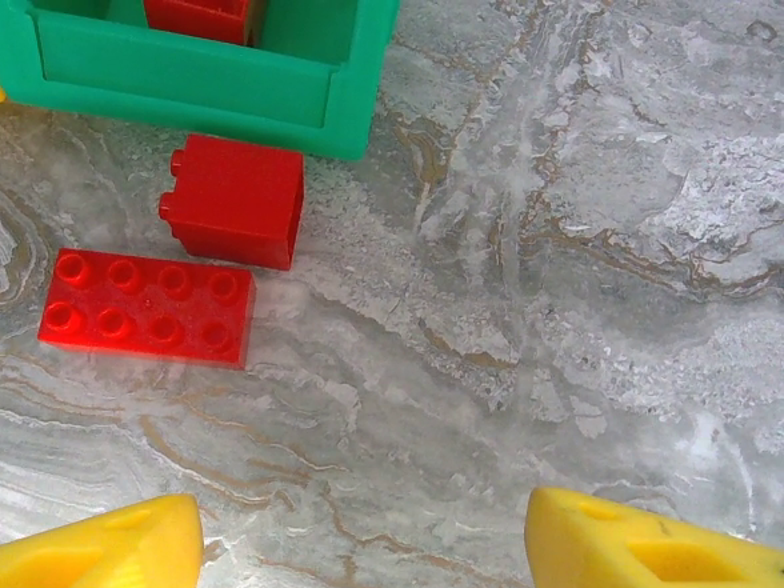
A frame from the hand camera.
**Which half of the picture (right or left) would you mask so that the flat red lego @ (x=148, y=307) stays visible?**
right

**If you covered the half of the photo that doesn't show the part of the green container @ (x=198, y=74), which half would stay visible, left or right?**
left

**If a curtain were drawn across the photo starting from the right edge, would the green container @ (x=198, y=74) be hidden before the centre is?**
no

